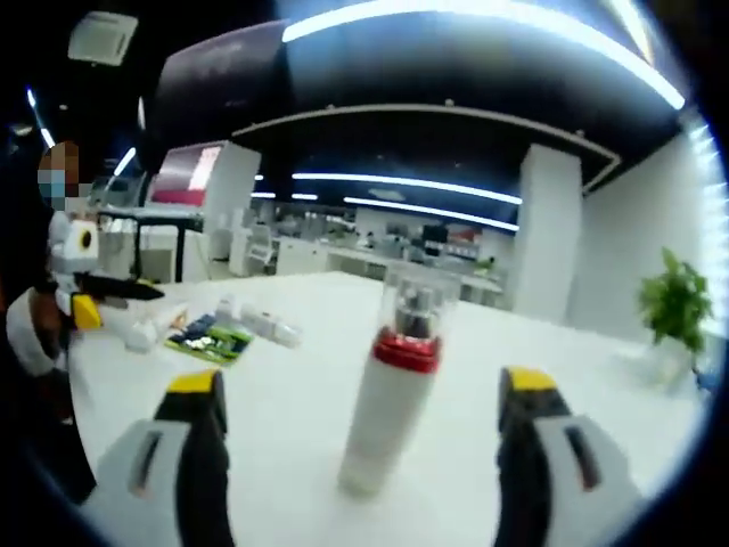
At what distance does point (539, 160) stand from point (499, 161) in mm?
1040

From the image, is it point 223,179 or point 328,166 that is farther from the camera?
point 328,166

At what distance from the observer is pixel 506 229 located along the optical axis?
4409 millimetres

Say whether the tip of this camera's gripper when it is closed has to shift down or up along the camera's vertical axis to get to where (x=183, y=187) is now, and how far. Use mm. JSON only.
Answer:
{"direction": "up", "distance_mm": 330}

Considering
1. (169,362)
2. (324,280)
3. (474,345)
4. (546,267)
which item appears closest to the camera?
(169,362)

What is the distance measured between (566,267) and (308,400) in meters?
2.869

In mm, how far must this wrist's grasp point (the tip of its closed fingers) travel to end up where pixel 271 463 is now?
126

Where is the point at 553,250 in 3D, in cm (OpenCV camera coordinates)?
(208.8, -22.1, 199.3)

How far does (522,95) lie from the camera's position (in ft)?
4.920

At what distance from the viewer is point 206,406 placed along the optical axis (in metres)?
0.064

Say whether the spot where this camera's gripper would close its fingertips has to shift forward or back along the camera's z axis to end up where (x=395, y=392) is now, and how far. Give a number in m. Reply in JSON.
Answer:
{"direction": "back", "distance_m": 0.021}

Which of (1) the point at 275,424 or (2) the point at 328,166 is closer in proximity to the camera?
(1) the point at 275,424

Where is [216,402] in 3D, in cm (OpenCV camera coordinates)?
(-5.8, 5.3, 7.2)

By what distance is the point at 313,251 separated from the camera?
2.931 m

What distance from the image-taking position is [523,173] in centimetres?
248.9

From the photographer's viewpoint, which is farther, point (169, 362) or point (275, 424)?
point (169, 362)

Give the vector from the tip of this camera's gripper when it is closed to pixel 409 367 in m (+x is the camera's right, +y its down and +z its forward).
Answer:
(0.011, -0.010, -0.023)

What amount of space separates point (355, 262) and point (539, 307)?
2.503 m

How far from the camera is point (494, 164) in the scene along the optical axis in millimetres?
3099

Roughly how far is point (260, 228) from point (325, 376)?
11.515ft

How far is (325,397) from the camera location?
24.1cm

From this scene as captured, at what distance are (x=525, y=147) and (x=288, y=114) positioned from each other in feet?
11.483

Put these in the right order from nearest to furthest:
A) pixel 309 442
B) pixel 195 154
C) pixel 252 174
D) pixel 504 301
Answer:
pixel 309 442 < pixel 195 154 < pixel 504 301 < pixel 252 174

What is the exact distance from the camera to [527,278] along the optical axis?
7.027 ft

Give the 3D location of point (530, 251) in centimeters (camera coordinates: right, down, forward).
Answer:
(182.8, -20.8, 212.8)

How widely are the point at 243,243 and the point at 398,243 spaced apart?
324.4cm

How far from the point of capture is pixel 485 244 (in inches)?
181.32
